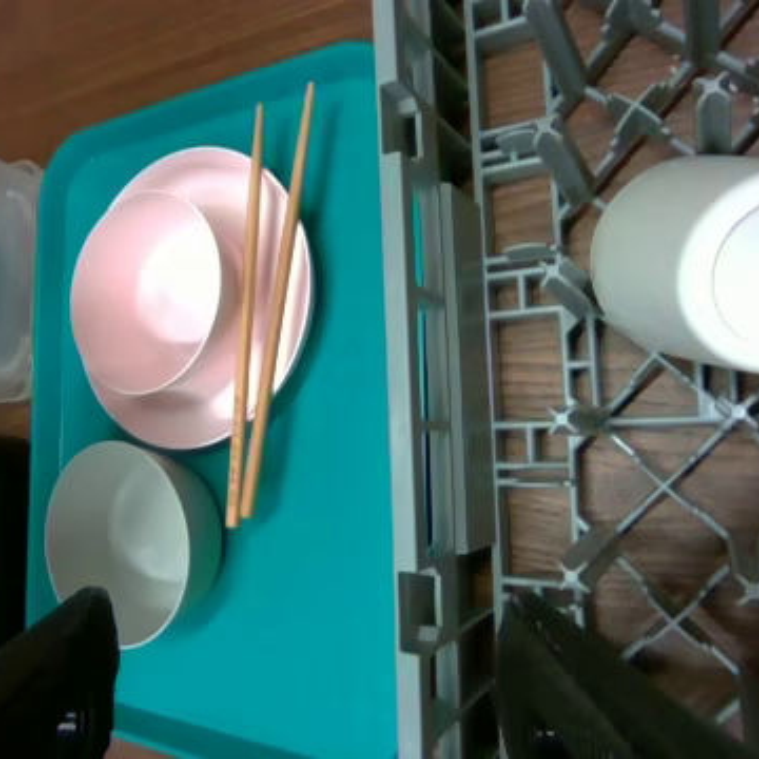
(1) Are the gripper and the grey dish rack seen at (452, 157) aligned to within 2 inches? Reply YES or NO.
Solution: NO
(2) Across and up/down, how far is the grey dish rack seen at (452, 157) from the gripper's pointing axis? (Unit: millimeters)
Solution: right by 67 millimeters and up by 32 millimeters
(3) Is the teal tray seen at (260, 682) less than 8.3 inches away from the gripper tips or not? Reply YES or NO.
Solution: NO
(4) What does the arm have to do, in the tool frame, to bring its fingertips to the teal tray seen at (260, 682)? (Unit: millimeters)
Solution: left by 27 millimeters, down by 254 millimeters and forward by 214 millimeters
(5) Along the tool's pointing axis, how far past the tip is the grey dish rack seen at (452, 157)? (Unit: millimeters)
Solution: 261 millimeters
